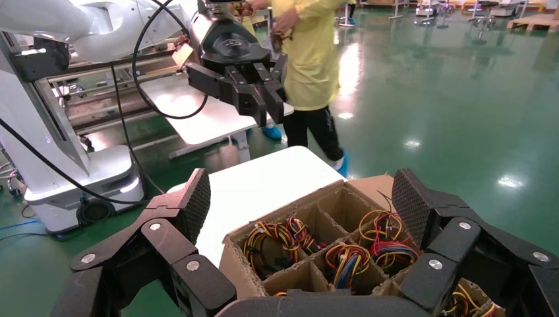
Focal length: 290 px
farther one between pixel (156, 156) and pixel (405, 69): Pixel (405, 69).
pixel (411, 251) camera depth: 0.41 meters.
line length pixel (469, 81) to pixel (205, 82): 3.64 meters.
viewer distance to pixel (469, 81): 3.14 meters.
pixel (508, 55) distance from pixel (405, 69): 1.54 meters.
